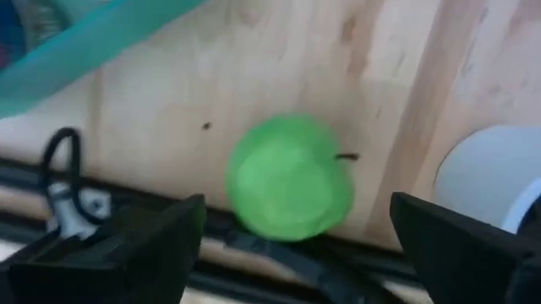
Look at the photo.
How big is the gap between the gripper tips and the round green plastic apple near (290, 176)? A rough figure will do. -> about 4 cm
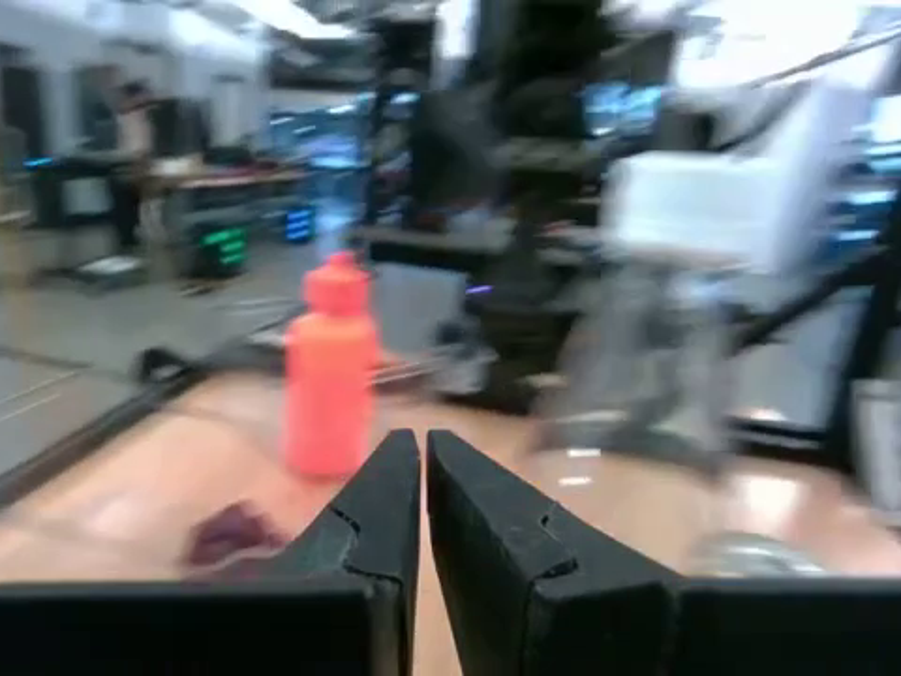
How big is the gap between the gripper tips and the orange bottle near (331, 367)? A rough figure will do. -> about 41 cm
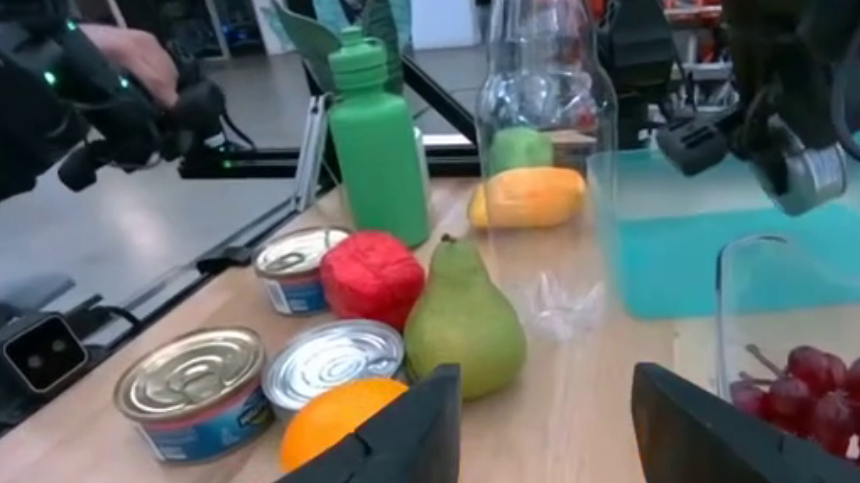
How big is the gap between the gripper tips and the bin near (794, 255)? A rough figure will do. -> about 32 cm
